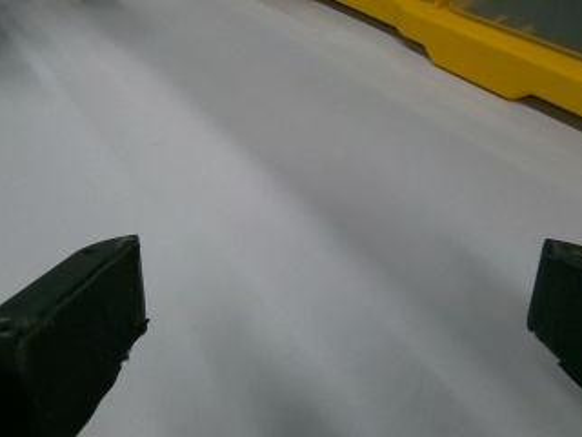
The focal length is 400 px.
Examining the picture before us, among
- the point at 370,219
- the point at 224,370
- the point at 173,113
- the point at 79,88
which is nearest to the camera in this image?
the point at 224,370

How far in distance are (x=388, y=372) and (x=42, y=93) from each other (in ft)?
0.82

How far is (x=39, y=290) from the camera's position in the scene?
0.213ft

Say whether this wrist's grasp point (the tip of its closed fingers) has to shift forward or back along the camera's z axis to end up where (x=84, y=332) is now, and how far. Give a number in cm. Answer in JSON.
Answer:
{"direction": "back", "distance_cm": 4.6}

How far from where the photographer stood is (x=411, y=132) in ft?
0.63

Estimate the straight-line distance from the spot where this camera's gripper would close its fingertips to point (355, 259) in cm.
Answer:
4.2

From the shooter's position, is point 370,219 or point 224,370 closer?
point 224,370

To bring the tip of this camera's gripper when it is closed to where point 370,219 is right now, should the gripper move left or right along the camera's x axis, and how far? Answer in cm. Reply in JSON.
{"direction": "right", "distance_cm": 2.2}

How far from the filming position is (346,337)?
13.2cm

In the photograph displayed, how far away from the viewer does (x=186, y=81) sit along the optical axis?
23.7 cm

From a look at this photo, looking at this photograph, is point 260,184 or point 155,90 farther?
point 155,90

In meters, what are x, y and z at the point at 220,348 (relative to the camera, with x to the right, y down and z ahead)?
(-0.024, 0.044, 0.134)

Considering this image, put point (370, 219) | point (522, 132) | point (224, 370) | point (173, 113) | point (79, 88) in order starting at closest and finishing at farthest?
point (224, 370)
point (370, 219)
point (522, 132)
point (173, 113)
point (79, 88)

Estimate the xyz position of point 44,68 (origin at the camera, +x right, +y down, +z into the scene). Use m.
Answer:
(-0.163, -0.100, 0.262)

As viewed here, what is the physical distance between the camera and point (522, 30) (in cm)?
18.9

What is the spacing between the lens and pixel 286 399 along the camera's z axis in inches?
4.79

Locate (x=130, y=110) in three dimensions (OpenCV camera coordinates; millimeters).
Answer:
(-91, -61, 224)

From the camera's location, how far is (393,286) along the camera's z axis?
0.14 metres

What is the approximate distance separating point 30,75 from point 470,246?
28.1 cm

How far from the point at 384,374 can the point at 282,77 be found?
0.17 m

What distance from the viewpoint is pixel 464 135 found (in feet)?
0.61

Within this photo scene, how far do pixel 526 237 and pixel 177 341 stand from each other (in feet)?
0.44

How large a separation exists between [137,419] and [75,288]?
0.08m

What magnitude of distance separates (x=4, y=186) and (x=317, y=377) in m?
0.18

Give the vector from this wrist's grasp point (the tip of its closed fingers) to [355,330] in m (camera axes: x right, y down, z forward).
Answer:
(0.012, 0.031, 0.021)

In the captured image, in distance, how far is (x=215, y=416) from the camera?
0.12 meters

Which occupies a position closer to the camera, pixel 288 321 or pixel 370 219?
pixel 288 321
